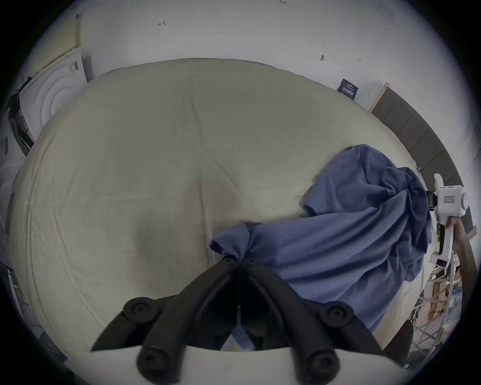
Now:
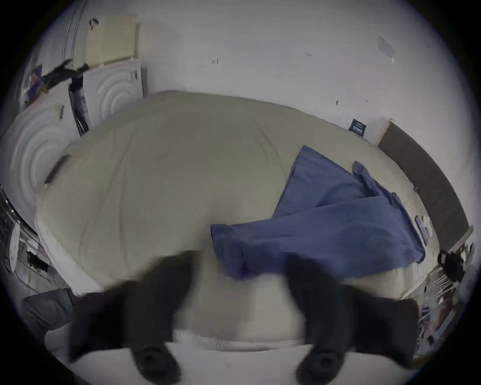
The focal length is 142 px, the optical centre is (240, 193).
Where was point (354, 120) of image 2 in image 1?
[344, 80]
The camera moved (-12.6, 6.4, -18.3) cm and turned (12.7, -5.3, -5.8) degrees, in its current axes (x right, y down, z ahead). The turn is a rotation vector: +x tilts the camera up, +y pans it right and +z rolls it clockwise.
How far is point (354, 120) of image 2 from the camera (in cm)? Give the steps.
In image 1: (344, 80)
Lens distortion: too large to triangulate
Depth ~ 86.8 cm
